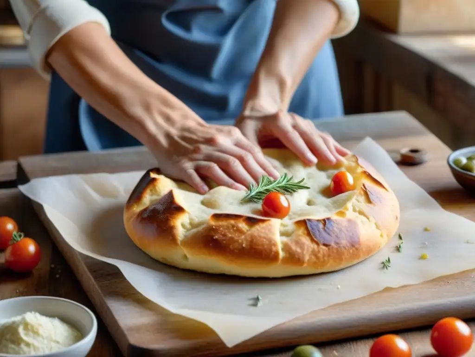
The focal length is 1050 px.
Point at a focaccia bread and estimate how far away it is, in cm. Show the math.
Location: (258, 234)
Edges: (125, 227), (399, 217)
Apparent size = √((399 − 125)² + (227 − 217)²) = 274 px
Real size ≈ 29.2 cm
Distance = focal length × real size / apparent size = 1050 × 29.2 / 274 = 111.9 cm
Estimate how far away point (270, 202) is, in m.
1.12
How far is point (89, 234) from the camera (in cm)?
119.9
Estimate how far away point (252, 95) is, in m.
1.40
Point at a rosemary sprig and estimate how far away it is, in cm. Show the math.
Location: (272, 187)
Edges: (240, 200), (304, 179)
Apparent size = √((304 − 240)² + (200 − 179)²) = 67 px
Real size ≈ 7.5 cm
Distance = focal length × real size / apparent size = 1050 × 7.5 / 67 = 117.5 cm
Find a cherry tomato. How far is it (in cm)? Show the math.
Location: (22, 254)
Edges: (16, 272), (28, 238)
Apparent size = √((28 − 16)² + (272 − 238)²) = 36 px
Real size ≈ 3.9 cm
Distance = focal length × real size / apparent size = 1050 × 3.9 / 36 = 113.8 cm
